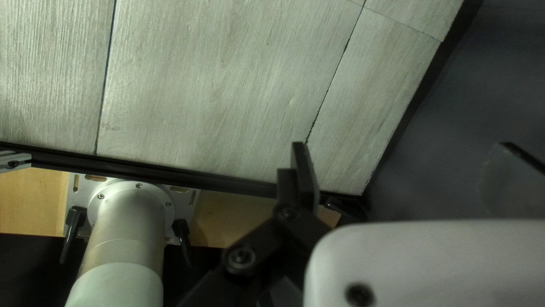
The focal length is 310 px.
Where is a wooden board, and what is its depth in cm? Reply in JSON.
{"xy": [390, 51], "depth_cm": 46.3}
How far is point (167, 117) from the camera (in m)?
0.425
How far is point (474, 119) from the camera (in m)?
0.463
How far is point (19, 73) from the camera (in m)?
0.358
